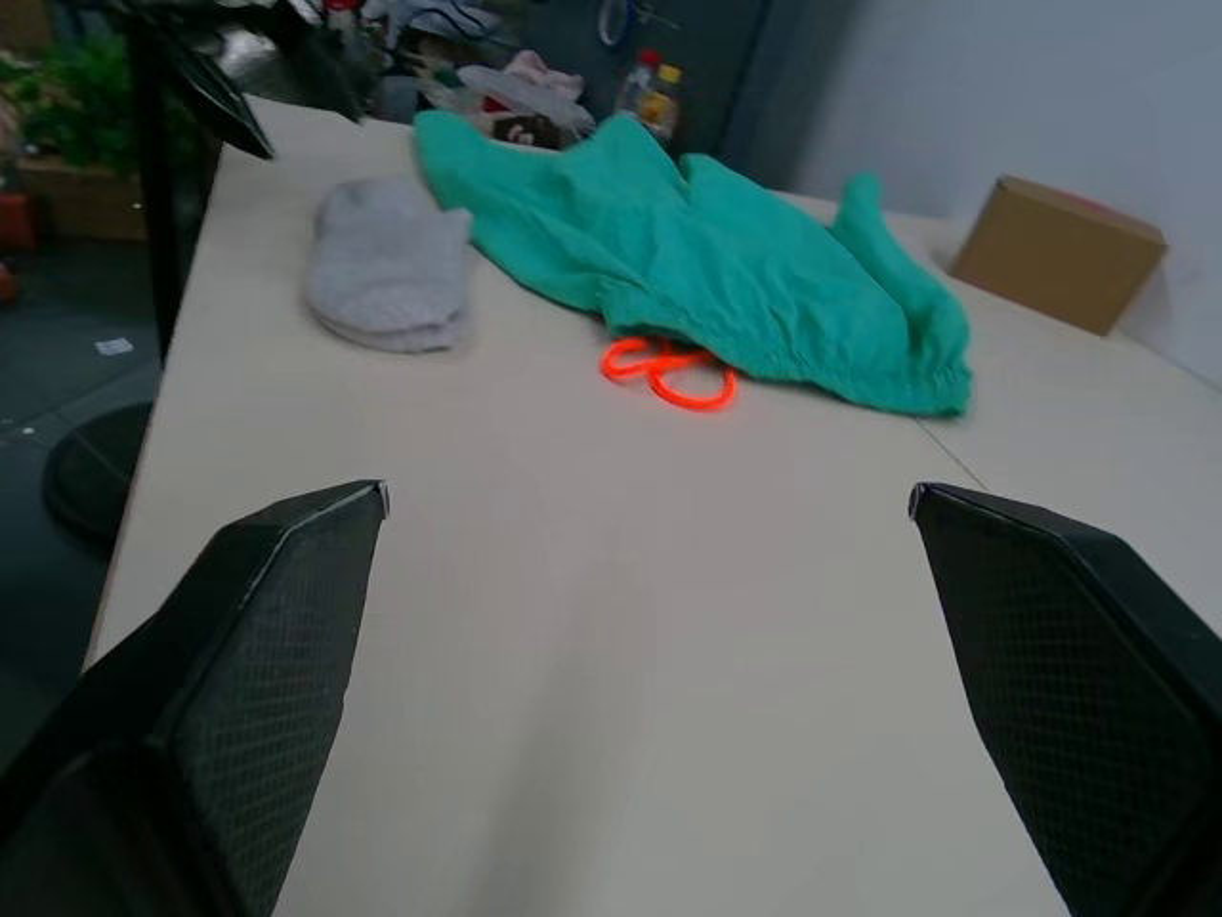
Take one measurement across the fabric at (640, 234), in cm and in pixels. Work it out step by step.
True size ≈ 35.9 cm
Opposite edges: (429, 182), (963, 314)
Size in pixels = √((963 - 429)² + (314 - 182)²) = 550 px
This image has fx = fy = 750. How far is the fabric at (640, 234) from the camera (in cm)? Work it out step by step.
Distance = focal length · true size / size in pixels = 750 · 35.9 / 550 = 49.0 cm
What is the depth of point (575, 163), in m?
0.538
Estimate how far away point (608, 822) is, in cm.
18.6
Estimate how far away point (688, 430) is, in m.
0.346
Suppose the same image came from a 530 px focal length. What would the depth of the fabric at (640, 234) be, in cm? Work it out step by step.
Distance = focal length · true size / size in pixels = 530 · 35.9 / 550 = 34.6 cm
